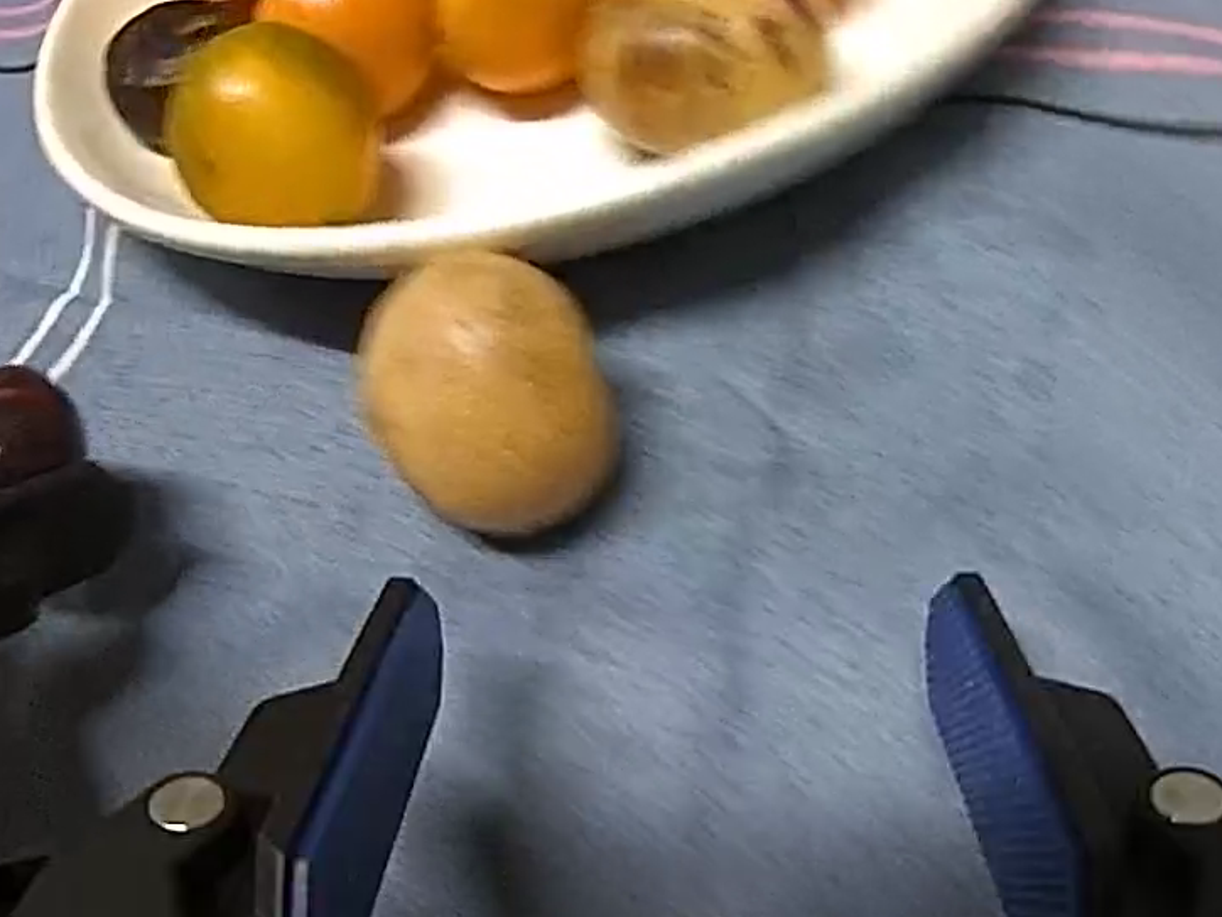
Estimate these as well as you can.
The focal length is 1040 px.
The yellow fruit at column 267, row 135 stays put; if you carried the tan fruit at column 483, row 396 there, would you move it right or left across the image? left
With the gripper camera view in mind, would the tan fruit at column 483, row 396 be narrower than 1 centimetre? Write 1 for yes and 0 for no. 0
When the yellow fruit at column 267, row 135 is moved to the tan fruit at column 483, row 396, is the motion up or down in the image? down
